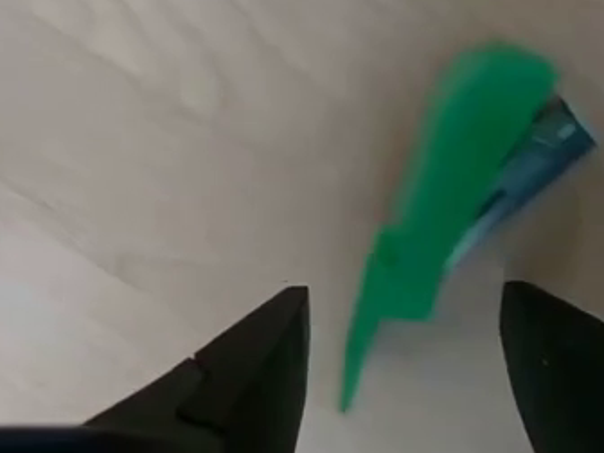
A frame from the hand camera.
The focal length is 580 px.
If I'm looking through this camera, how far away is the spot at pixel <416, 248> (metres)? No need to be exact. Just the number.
0.11
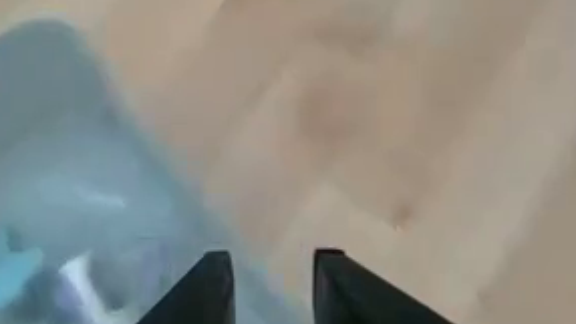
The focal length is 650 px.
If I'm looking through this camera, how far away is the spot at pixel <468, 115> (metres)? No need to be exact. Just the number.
0.34
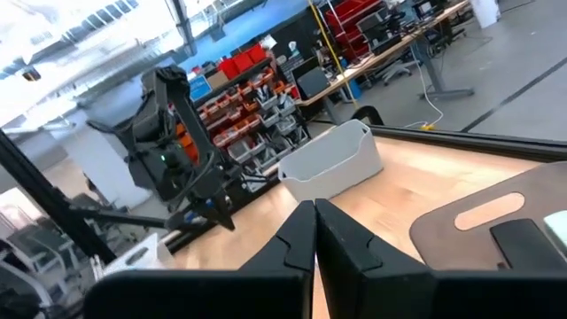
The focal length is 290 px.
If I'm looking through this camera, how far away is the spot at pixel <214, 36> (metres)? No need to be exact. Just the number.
4.15
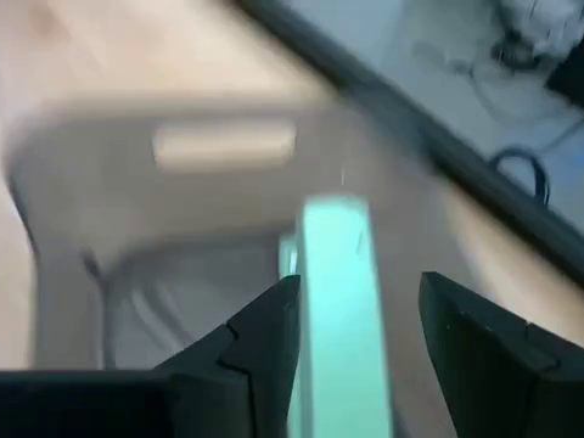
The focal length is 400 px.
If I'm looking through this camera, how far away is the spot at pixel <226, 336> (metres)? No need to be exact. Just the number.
0.07
